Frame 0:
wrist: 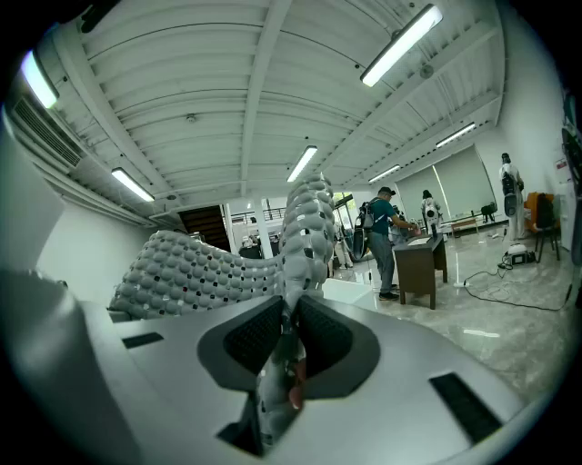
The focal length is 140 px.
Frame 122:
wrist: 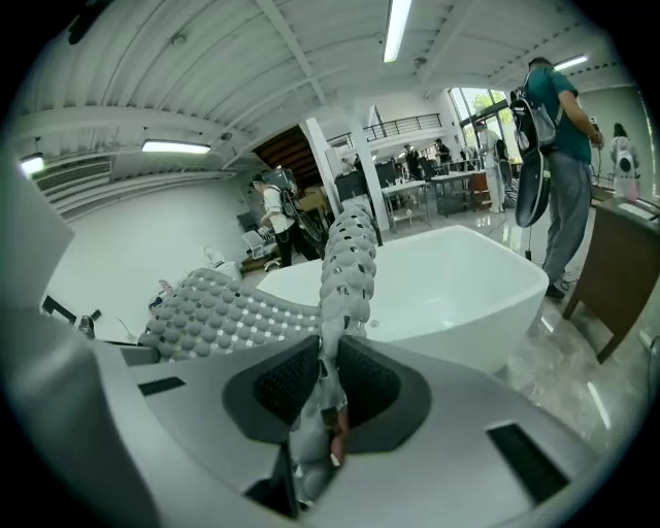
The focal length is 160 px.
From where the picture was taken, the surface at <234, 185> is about 4.1 m away.
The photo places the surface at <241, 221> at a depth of 4.1 m.
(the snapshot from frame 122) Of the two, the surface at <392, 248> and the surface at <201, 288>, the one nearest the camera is the surface at <201, 288>.
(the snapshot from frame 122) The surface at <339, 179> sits 3.0 m from the camera.
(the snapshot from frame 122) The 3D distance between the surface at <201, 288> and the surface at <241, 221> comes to 4.7 m.
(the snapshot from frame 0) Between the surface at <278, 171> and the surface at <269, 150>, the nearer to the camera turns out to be the surface at <269, 150>.
